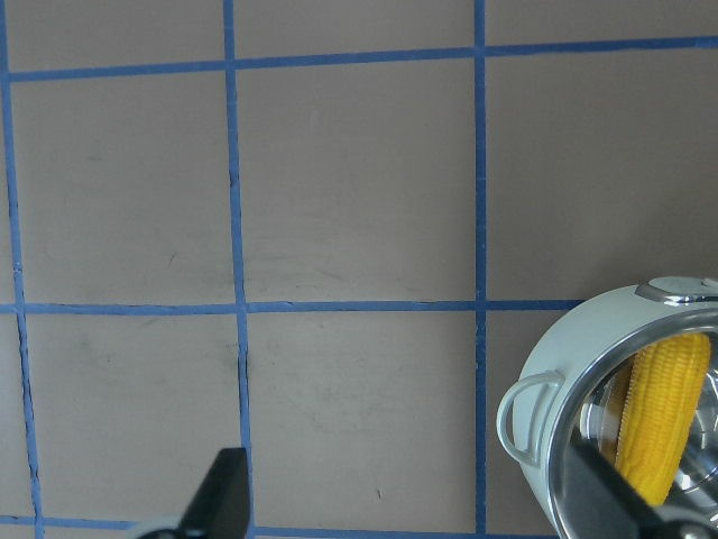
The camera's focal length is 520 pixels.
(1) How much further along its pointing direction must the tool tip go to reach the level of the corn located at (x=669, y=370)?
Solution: 9.5 in
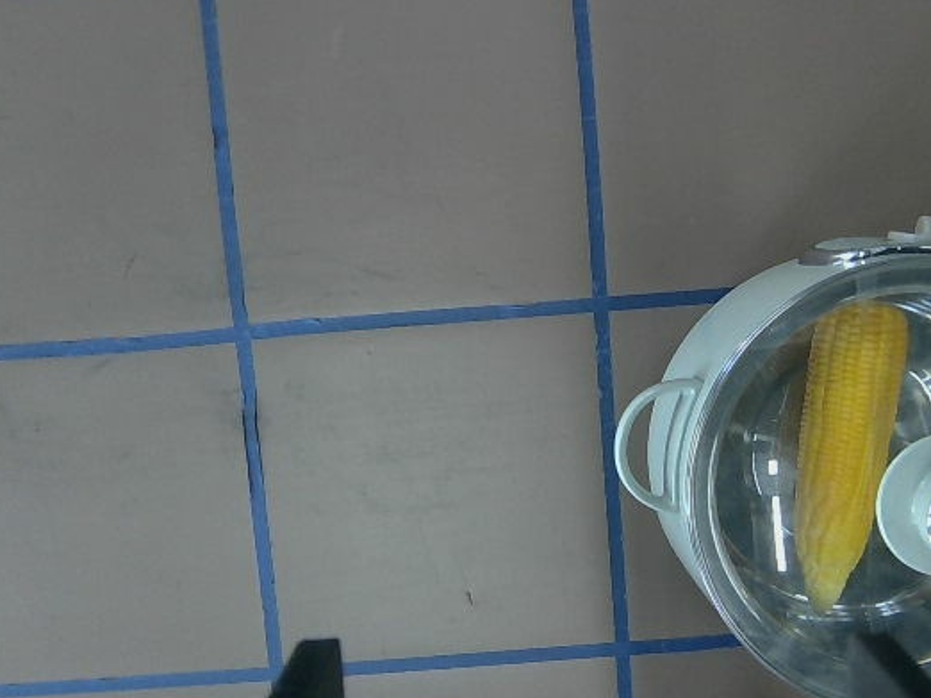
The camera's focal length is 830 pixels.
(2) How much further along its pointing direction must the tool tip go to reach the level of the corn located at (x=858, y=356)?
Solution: 12.0 in
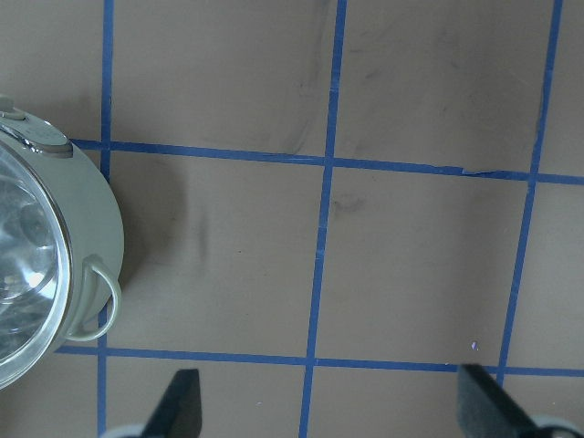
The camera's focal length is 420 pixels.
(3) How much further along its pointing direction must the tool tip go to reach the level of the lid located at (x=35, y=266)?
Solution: 10.8 in
